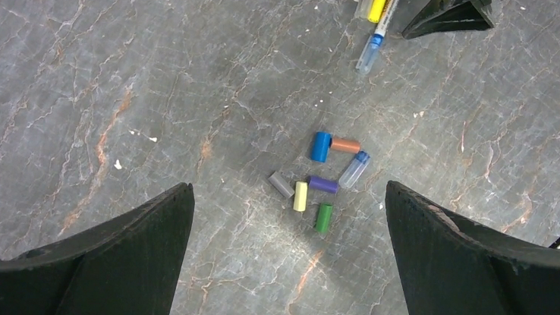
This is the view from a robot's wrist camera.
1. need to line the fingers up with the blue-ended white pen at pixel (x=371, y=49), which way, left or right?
right
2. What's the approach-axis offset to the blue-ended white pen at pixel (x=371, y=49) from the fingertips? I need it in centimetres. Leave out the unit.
22.3
